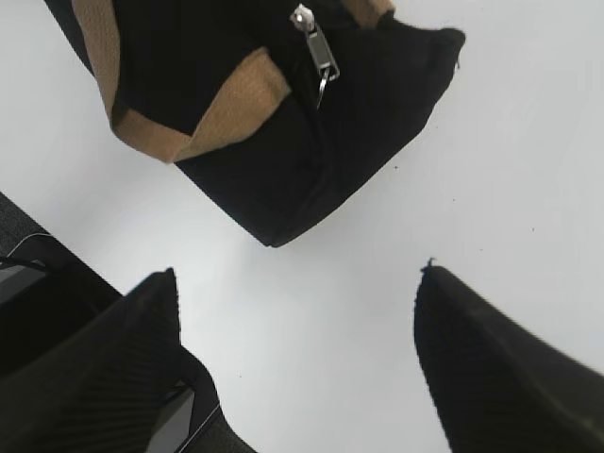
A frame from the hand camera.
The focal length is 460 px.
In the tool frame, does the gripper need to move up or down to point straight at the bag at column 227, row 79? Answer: up
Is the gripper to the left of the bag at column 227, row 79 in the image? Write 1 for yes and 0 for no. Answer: 0
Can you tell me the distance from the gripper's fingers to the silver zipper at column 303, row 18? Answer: 129 mm
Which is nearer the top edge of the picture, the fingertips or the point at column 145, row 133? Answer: the point at column 145, row 133
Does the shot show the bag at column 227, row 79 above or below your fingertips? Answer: above
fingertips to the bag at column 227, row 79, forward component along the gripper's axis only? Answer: 118 mm
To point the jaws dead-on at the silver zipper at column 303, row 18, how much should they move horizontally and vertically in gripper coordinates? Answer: right: 4 mm; up: 65 mm
